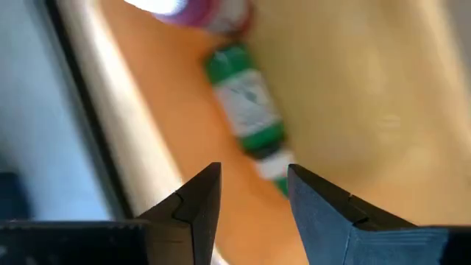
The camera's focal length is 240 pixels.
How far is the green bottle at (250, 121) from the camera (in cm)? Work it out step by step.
Physical size ≈ 3.5 cm
Edge pixels: (233, 130), (275, 110)
Apparent size = √((275 − 233)² + (130 − 110)²) = 47 px
Distance = focal length × physical size ÷ apparent size = 240 × 3.5 ÷ 47 = 17.9 cm
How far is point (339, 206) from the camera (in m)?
0.068
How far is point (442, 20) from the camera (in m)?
0.132
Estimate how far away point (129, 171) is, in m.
0.261
